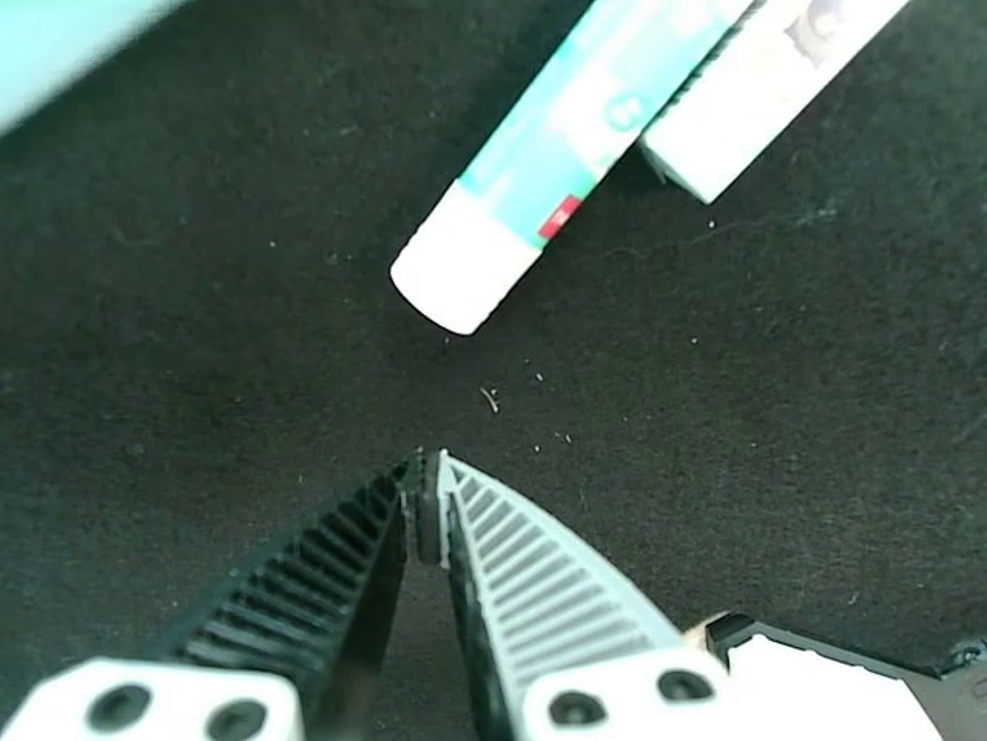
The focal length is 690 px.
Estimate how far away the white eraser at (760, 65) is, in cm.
12.2
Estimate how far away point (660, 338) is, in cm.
15.7
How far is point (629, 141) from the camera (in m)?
0.12
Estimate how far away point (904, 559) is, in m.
0.18
